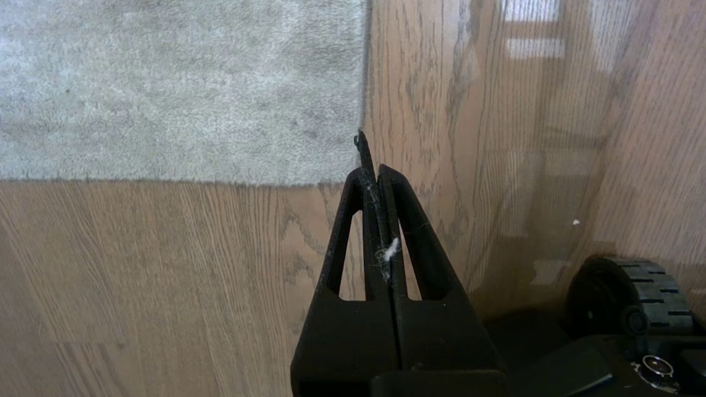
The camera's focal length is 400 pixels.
Between the spot at pixel (705, 247) and the spot at pixel (48, 13), the greater distance from the camera belongs to the spot at pixel (705, 247).
The Euclidean distance from the spot at pixel (48, 13) to the spot at pixel (475, 87) measures forty-seven centimetres.
For the spot at pixel (475, 87) versus the spot at pixel (55, 377), closer to the camera is the spot at pixel (475, 87).
The range from the camera to the spot at pixel (15, 3) is forty-one centimetres.
From the viewpoint of this photo, the spot at pixel (32, 64) is forty-three centimetres away.
The camera's distance to the spot at pixel (379, 73) comes out to forty-five centimetres.
The real-world distance between the spot at pixel (705, 247) and the spot at pixel (32, 64) is approximately eighty-six centimetres.
Measured point to point, the spot at pixel (379, 73) and the spot at pixel (15, 3) are thirty-nine centimetres apart.
